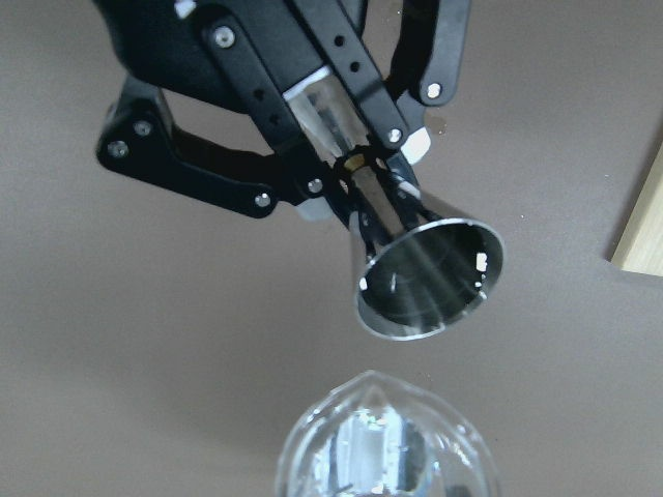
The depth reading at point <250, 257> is 41.9 cm.
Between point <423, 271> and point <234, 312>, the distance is 31.1 cm.
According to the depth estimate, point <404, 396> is 49.4 cm from the camera.
